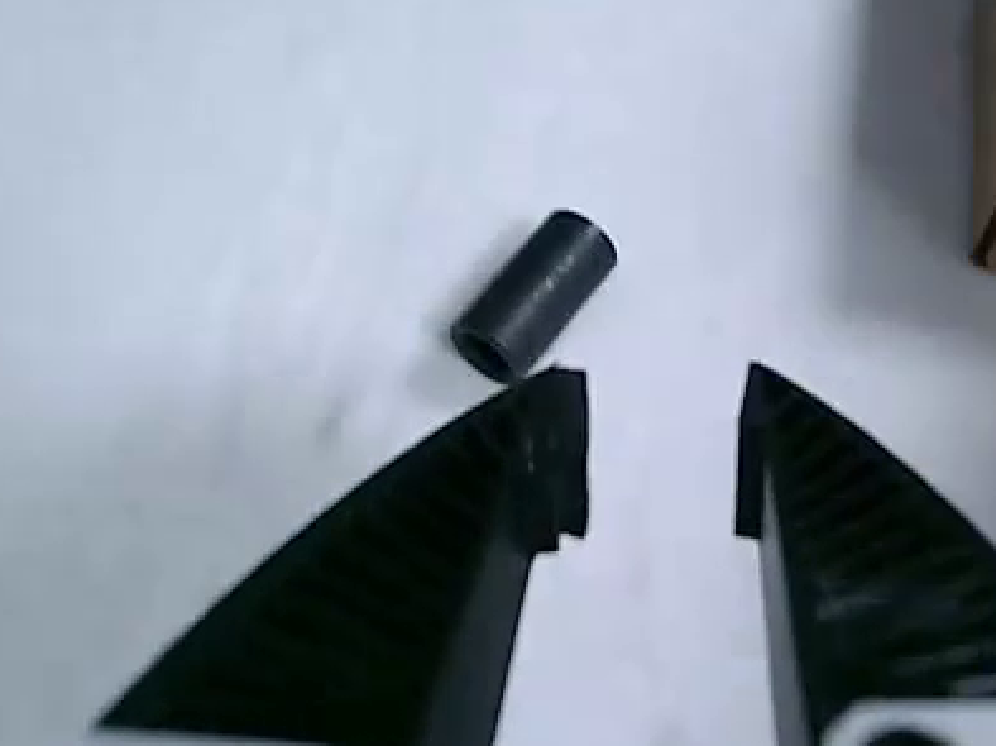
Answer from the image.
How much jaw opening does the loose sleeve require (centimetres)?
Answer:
1.8 cm.
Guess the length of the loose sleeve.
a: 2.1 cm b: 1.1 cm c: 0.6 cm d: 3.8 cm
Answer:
d
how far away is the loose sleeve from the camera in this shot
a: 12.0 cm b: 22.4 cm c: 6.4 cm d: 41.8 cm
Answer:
b
